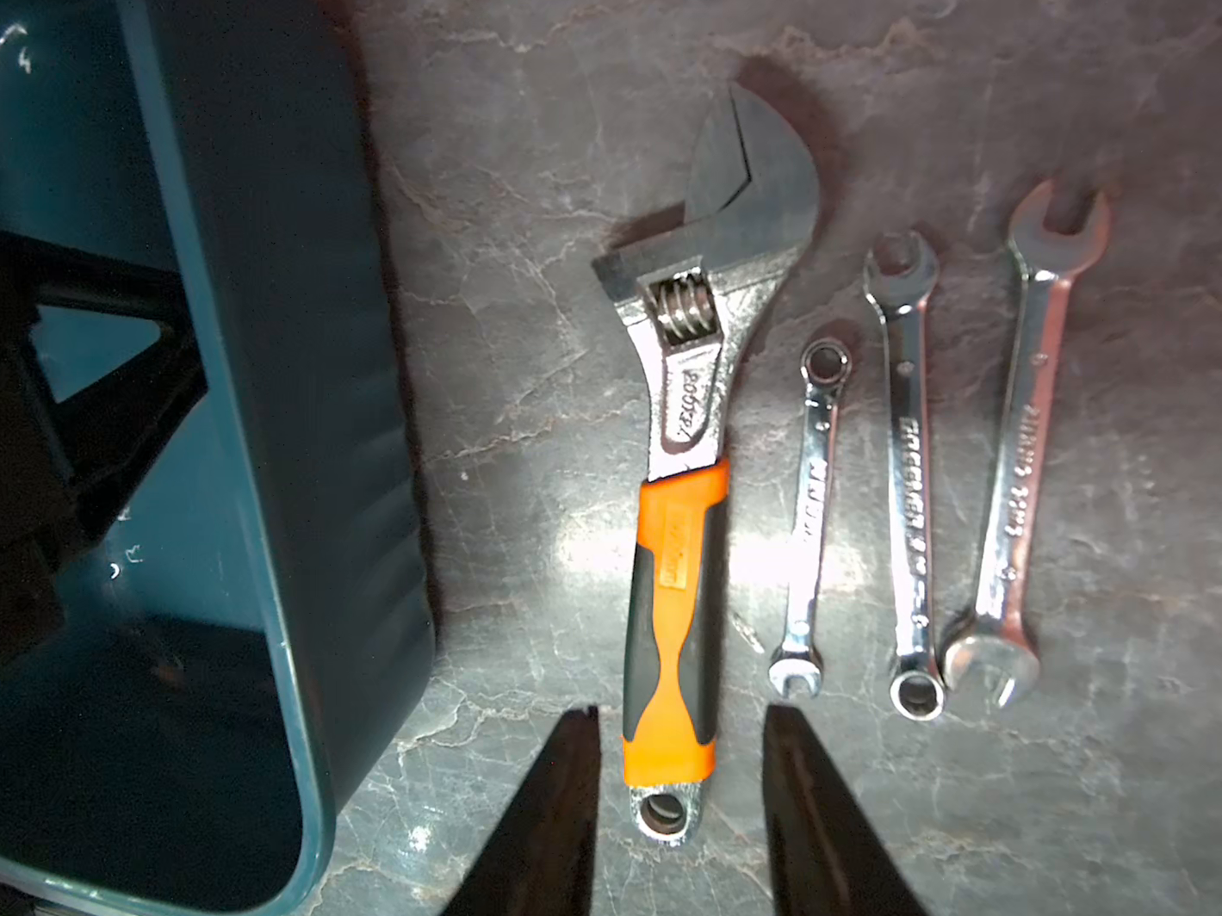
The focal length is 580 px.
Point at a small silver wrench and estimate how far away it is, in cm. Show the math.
Pixel: (989, 641)
Opposite edges: (986, 681), (1058, 232)
Span in pixels = √((1058 - 986)² + (681 - 232)²) = 455 px
True span ≈ 10.9 cm
Distance from the camera = focal length · true span / span in pixels = 580 · 10.9 / 455 = 13.9 cm
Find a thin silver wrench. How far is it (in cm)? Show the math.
Pixel: (903, 279)
Opposite edges: (901, 234), (907, 717)
Span in pixels = √((907 - 901)² + (717 - 234)²) = 483 px
True span ≈ 11.9 cm
Distance from the camera = focal length · true span / span in pixels = 580 · 11.9 / 483 = 14.3 cm
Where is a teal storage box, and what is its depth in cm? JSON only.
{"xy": [106, 82], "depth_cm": 17.3}
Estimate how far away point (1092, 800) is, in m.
0.159
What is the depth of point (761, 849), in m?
0.189
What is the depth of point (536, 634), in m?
0.189
